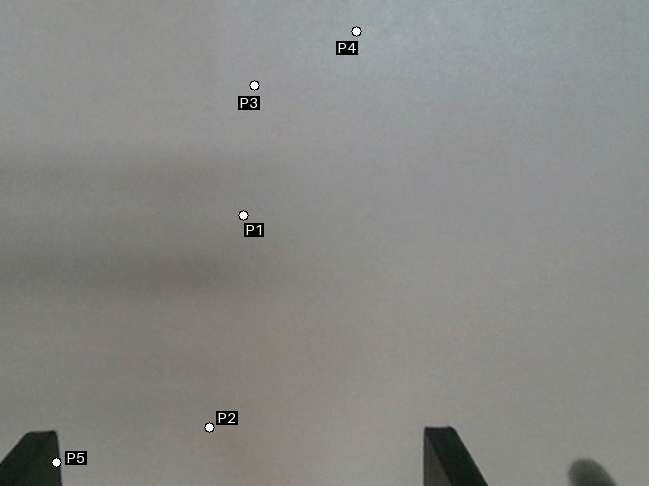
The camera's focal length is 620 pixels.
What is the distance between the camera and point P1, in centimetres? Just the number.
59.7
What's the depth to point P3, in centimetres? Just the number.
56.5
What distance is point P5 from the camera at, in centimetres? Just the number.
14.8
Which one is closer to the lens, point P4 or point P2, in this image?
point P4
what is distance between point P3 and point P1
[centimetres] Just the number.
12.5
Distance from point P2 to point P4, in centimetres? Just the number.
42.8
